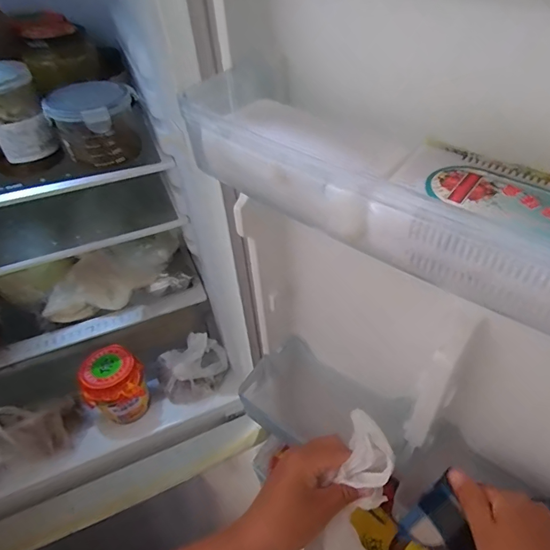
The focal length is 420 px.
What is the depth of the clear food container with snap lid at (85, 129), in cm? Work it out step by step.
Edge pixels: (48, 117), (138, 118)
Actual span ~ 11.6 cm
Span in the image = sqrt((138 - 48)**2 + (118 - 117)**2) = 90 px
Depth = focal length * actual span / span in the image = 420 * 11.6 / 90 = 54.1 cm
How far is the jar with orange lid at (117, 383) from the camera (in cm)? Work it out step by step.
Edge pixels: (116, 343), (116, 423)
Actual span ~ 13.8 cm
Span in the image = 423 - 343 = 80 px
Depth = focal length * actual span / span in the image = 420 * 13.8 / 80 = 72.5 cm
